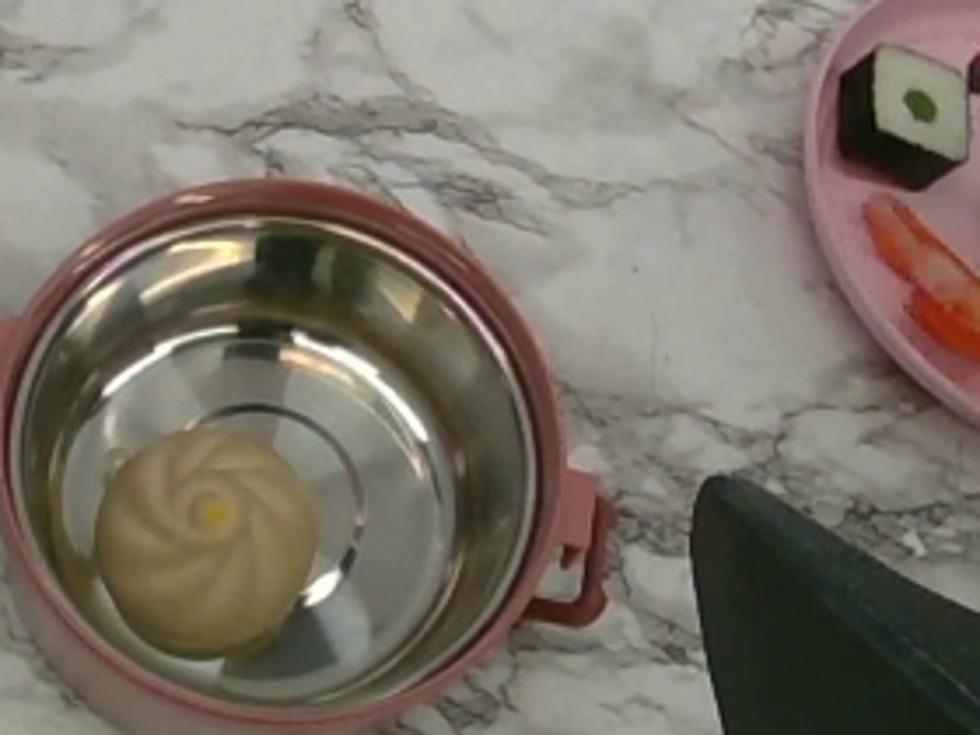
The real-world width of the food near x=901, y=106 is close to 5 centimeters.
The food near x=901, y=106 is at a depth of 48 centimeters.
